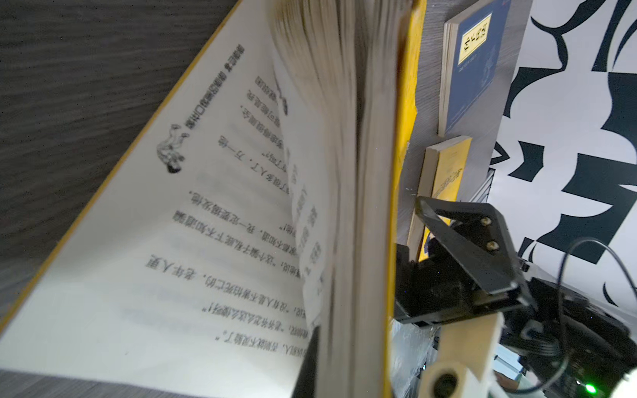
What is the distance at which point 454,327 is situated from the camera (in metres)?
0.20

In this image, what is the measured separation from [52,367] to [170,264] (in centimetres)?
5.8

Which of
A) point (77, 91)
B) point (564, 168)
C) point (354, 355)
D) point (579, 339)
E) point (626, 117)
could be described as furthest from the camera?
point (564, 168)

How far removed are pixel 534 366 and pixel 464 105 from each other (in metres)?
0.30

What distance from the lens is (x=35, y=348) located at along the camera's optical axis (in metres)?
0.12

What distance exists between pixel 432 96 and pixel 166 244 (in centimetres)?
30.2

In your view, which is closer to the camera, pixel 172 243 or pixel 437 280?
pixel 172 243

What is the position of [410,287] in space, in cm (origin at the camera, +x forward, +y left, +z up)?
(23.2, -8.5, -7.6)

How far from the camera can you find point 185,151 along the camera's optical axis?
0.13 meters

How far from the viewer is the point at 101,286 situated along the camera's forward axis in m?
0.12

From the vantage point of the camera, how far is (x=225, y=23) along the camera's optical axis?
123mm

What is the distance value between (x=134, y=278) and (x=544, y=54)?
79.9 cm

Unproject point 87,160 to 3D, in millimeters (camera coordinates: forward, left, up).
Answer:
(110, 90, 14)

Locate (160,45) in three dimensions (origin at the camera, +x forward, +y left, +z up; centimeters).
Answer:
(11.2, 6.5, 6.0)

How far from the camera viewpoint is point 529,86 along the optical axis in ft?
1.90

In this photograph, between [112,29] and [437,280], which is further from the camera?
[437,280]

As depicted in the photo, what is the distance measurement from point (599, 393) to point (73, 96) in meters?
0.32

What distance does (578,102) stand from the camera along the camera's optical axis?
525mm

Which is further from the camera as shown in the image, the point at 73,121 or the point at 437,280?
the point at 437,280

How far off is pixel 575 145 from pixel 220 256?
79.2 cm

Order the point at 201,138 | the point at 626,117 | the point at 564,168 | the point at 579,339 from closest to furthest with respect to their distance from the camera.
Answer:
1. the point at 201,138
2. the point at 579,339
3. the point at 626,117
4. the point at 564,168

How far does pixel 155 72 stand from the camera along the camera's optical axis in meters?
0.11

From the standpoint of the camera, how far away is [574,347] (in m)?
0.18
